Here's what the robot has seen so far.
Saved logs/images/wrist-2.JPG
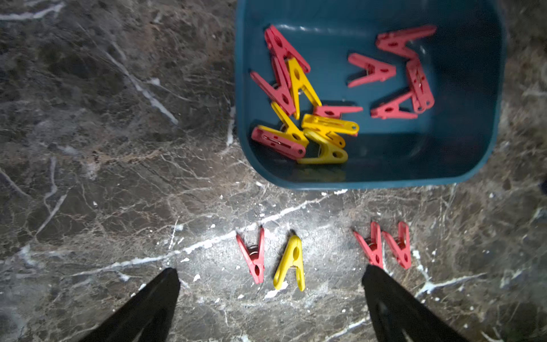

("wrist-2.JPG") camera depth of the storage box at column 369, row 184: 6.4 inches
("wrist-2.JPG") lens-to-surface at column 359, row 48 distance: 8.5 inches
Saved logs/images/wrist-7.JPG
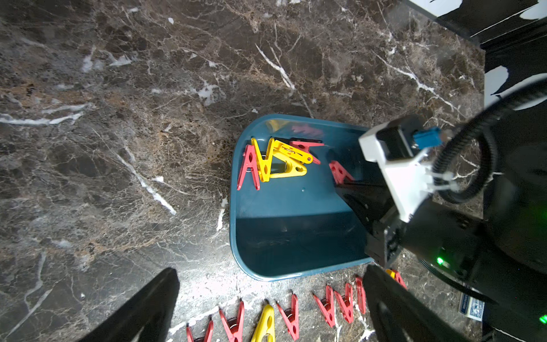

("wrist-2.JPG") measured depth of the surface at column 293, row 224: 8.9 inches
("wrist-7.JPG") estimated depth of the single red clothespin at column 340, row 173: 11.5 inches
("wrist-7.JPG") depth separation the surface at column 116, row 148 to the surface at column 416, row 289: 7.6 inches
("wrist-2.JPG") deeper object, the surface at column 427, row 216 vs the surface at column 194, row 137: the surface at column 427, row 216
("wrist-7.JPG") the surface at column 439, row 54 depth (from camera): 17.2 inches
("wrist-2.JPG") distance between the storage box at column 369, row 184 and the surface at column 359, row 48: 5.9 inches
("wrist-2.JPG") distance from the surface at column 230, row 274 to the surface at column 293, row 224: 3.5 inches
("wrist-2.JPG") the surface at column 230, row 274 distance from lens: 8.5 inches
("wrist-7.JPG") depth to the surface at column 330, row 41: 12.4 inches
